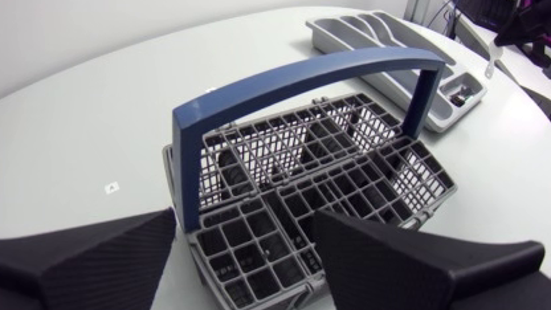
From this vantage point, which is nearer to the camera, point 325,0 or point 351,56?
point 351,56

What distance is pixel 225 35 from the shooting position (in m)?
0.63

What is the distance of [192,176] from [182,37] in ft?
1.85

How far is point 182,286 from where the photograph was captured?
0.27m

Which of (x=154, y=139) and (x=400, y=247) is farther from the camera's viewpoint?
(x=154, y=139)

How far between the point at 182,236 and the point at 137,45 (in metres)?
0.48

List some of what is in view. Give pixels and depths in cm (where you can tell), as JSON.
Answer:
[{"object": "cutlery basket", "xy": [326, 155]}, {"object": "blue handle", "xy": [296, 77], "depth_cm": 14.2}]

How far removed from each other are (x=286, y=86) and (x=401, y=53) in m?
0.09

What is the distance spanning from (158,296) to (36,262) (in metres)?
0.26

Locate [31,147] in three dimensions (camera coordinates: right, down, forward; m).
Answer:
(-0.381, -0.008, 0.357)

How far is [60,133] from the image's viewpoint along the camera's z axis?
1.267 feet

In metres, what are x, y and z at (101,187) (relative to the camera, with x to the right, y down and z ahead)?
(-0.219, 0.043, 0.333)

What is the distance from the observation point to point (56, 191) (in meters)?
0.32

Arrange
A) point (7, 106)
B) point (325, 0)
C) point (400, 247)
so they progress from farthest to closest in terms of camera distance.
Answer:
point (325, 0)
point (7, 106)
point (400, 247)

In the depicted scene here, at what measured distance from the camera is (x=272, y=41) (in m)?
0.63

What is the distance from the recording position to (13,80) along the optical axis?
442 mm

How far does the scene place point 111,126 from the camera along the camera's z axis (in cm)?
40.8

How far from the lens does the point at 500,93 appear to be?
62.1cm
